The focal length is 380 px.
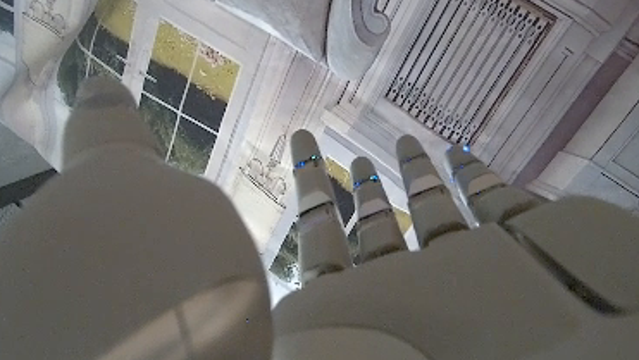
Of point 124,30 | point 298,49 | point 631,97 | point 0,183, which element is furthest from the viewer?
point 0,183

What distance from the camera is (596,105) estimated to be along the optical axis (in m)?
0.472

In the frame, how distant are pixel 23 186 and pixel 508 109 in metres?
1.831

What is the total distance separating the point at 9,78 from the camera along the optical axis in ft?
2.868

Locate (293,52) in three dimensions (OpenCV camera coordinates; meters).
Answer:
(-0.040, -0.184, 0.591)

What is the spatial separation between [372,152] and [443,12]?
0.206 metres

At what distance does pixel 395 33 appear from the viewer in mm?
526

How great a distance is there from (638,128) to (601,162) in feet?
0.177

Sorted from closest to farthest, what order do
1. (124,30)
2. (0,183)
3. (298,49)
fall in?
(298,49) → (124,30) → (0,183)

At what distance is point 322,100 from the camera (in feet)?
1.950

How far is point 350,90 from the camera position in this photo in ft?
1.880

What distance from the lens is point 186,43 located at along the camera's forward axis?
0.629 metres

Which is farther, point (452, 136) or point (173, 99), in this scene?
point (173, 99)

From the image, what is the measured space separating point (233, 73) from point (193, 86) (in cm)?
8.0

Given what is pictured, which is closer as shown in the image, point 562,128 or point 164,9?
point 562,128

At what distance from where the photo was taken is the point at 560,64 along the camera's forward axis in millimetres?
469

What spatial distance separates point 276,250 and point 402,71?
0.366 metres

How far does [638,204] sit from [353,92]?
1.306 feet

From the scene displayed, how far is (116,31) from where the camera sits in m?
0.659

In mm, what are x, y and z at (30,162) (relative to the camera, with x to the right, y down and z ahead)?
(-1190, -69, 1603)

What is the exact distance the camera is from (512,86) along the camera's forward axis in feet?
1.629

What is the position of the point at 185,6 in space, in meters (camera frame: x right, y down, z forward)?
(-0.214, -0.257, 0.602)

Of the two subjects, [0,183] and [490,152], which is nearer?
[490,152]
